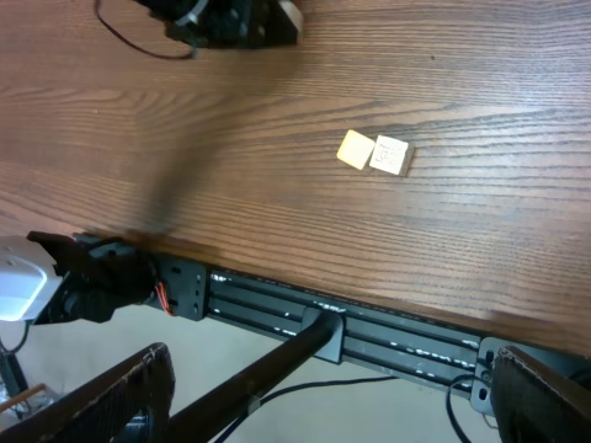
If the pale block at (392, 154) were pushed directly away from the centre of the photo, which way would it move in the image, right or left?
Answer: right
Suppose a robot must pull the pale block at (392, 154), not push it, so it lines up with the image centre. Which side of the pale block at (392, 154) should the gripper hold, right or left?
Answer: left
